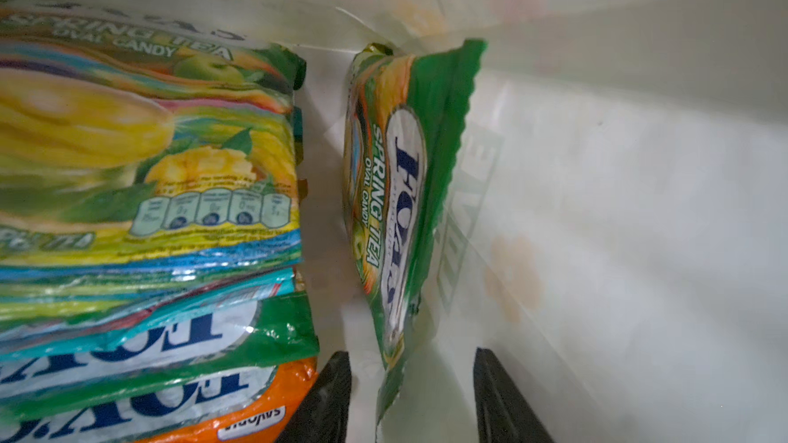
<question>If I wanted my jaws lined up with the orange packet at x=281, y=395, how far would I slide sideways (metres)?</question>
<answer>0.053 to the left</answer>
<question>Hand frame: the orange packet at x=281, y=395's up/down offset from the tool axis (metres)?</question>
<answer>0.038 down</answer>
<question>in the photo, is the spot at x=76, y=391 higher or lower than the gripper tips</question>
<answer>lower</answer>
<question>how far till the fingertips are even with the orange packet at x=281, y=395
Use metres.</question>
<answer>0.016</answer>
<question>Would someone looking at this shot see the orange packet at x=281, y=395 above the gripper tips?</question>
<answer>no</answer>
